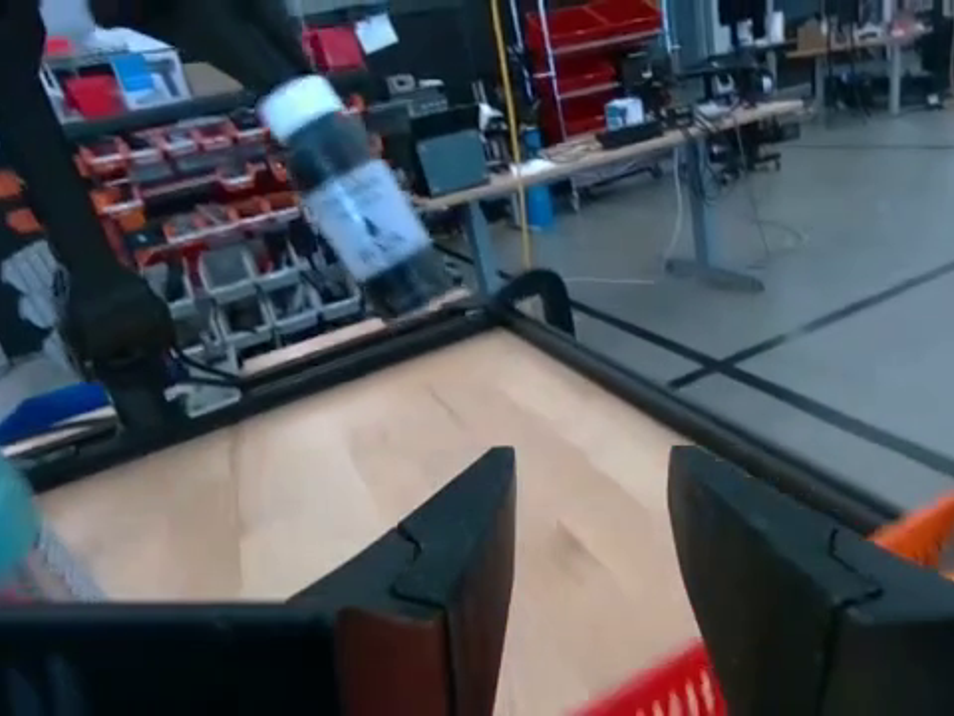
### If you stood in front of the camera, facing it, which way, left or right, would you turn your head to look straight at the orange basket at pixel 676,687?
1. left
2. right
1.

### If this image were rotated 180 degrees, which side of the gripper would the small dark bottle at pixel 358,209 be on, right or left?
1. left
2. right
2.

